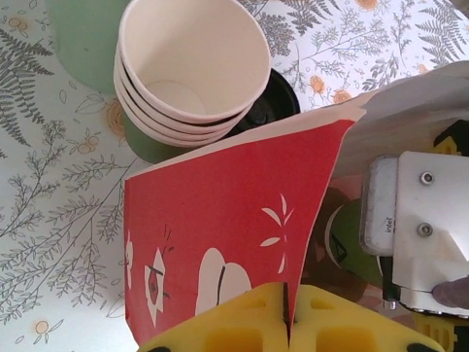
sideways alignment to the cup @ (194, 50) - Left 0.066 meters.
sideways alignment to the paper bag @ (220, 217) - Left 0.022 meters.
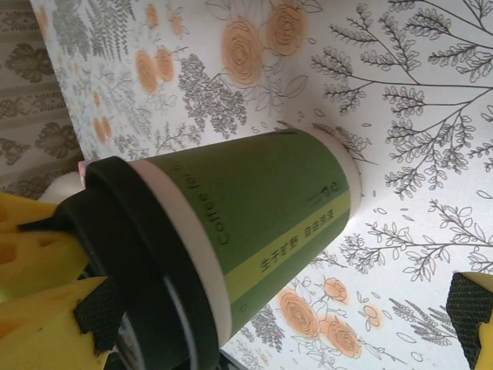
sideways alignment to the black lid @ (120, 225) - Left 0.050 meters.
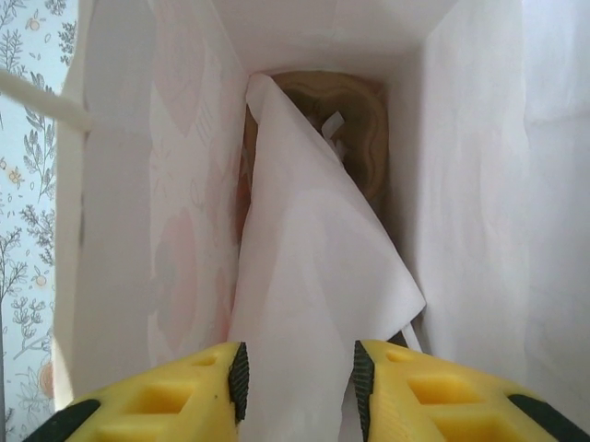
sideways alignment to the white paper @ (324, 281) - Right 0.015 meters.
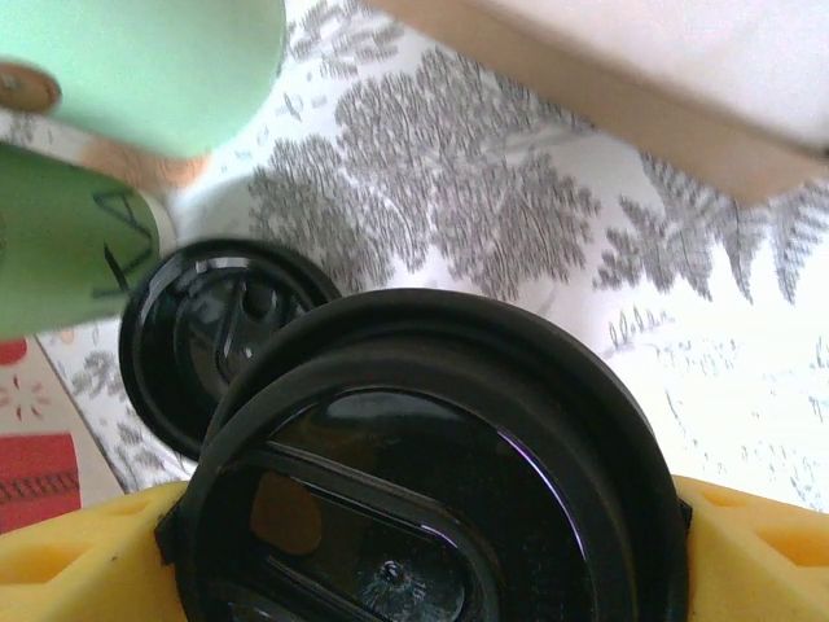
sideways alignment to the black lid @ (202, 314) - Left 0.088 meters.
